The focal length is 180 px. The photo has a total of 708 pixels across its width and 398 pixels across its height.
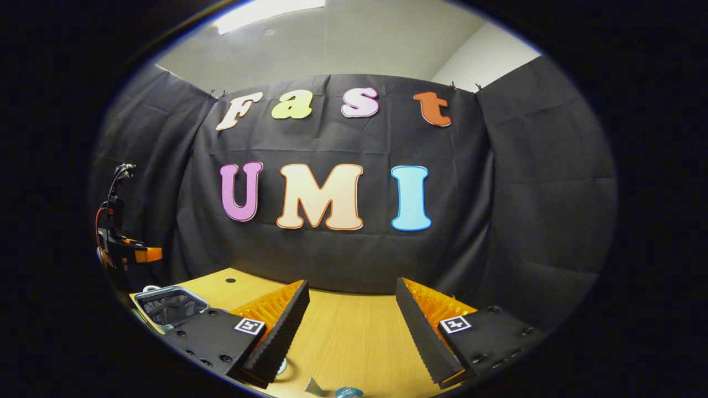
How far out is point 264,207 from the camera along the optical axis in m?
0.712

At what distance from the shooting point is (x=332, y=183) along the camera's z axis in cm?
72.3

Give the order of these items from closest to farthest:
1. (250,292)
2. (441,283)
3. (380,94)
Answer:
1. (250,292)
2. (441,283)
3. (380,94)

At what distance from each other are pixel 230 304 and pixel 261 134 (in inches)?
35.77

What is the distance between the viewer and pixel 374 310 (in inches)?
22.52

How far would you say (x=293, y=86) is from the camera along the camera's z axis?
0.828 m

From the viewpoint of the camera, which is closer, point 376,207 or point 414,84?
point 376,207

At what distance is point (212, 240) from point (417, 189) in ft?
3.577

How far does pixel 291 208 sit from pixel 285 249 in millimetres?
202

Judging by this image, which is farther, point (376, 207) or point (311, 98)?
point (311, 98)

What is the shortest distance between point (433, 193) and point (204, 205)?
117.6 cm

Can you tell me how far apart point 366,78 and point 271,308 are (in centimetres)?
120.4

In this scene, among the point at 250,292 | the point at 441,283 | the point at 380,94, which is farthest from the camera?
the point at 380,94

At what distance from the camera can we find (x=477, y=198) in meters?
0.732

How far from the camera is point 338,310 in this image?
56.9 centimetres

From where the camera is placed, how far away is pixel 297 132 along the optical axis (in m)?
0.772

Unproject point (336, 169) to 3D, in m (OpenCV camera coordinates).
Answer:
(-0.079, -0.162, 0.733)

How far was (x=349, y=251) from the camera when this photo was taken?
0.699 metres

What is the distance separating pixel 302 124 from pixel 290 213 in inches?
19.69

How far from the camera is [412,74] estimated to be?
1.843m

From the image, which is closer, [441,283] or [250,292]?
[250,292]

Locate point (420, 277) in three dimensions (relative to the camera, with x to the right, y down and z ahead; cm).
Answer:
(29.2, 37.2, 69.5)

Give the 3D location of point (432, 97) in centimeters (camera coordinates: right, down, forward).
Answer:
(45.2, -70.8, 78.5)
